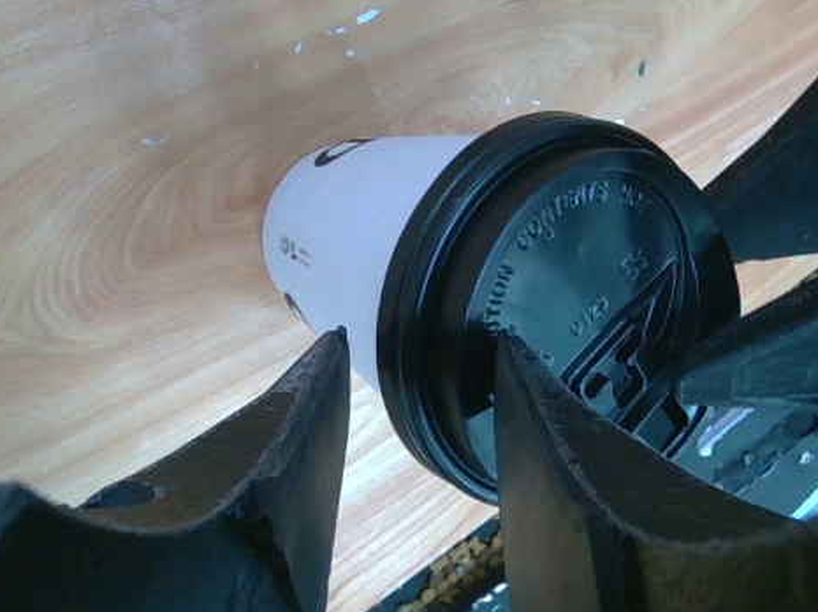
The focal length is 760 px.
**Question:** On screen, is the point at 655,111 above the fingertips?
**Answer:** Yes.

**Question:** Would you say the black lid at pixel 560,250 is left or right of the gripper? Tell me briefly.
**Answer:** Hmm, right.

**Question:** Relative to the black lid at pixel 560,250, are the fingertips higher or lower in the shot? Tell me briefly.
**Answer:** In the shot, the fingertips appear lower than the black lid at pixel 560,250.

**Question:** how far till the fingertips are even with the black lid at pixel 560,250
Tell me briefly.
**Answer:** Something like 16 millimeters.

